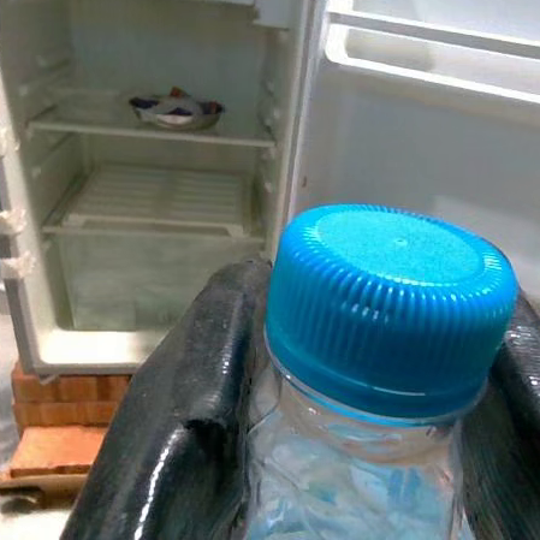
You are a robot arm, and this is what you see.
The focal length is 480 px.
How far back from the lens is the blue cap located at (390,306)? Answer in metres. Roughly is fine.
0.06 m
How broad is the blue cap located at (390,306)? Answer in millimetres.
32 mm
